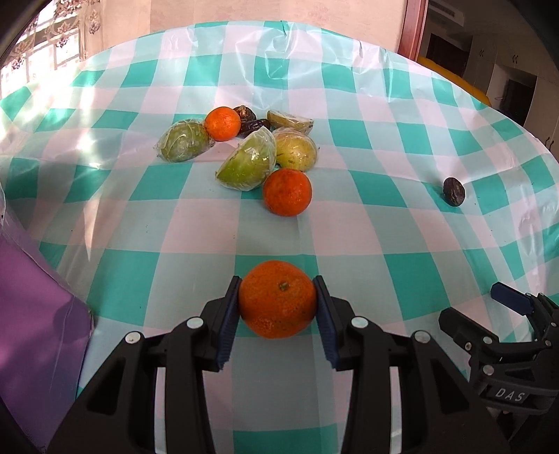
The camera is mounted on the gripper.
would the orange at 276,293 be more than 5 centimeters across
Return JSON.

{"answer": false}

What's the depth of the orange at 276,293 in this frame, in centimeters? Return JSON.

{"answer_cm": 9.5}

